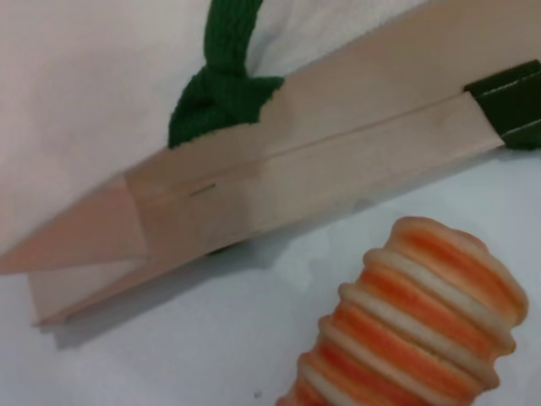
Query: Depth estimate for the spot seen at (279, 187), please.
Result: 0.215 m
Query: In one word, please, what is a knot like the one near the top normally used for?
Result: Fastening
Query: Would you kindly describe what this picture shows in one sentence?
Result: A folded beige item with green fabric attached, including a knotted piece, lies on a pale surface near a ridged orange and cream object.
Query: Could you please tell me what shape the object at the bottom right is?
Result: It is roughly cylindrical, with rounded ridges running around it.
